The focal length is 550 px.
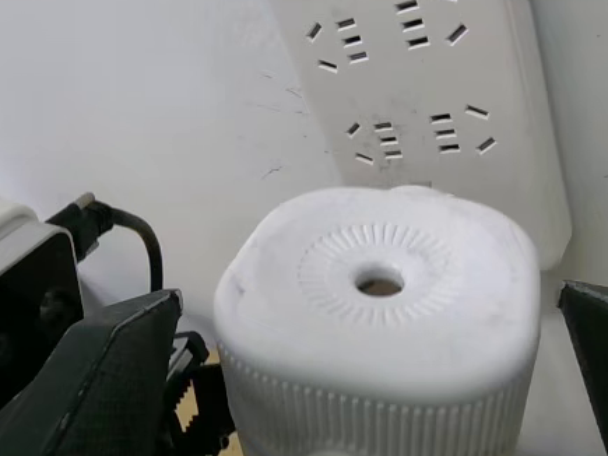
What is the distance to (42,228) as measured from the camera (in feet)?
0.467

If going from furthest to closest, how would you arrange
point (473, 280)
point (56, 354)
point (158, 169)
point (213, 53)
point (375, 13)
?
point (158, 169), point (213, 53), point (375, 13), point (473, 280), point (56, 354)

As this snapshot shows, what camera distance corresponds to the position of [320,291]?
9.8 cm

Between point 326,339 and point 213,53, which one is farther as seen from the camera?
point 213,53

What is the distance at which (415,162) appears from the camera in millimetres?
205

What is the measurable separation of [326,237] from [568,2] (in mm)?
122

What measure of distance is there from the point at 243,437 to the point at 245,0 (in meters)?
0.213

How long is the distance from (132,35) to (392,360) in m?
0.310

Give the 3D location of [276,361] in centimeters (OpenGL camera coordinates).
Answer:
(-0.4, -2.2, -8.8)

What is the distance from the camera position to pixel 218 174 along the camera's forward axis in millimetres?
369

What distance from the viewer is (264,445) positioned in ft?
0.321

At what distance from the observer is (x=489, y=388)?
0.081m

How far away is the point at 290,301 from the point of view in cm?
9.6

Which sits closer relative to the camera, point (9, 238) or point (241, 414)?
point (241, 414)

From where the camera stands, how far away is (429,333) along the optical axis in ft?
0.284

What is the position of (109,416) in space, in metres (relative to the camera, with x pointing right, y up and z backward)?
(-0.026, -0.025, -0.071)

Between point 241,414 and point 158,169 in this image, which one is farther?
point 158,169

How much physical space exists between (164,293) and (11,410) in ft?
0.119

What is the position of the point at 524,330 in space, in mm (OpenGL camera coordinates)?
(36, -17, -86)

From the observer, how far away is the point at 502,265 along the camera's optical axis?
9.7 cm

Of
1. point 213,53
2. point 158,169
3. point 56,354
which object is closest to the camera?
point 56,354

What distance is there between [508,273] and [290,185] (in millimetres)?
234

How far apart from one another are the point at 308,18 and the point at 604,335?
0.146 meters
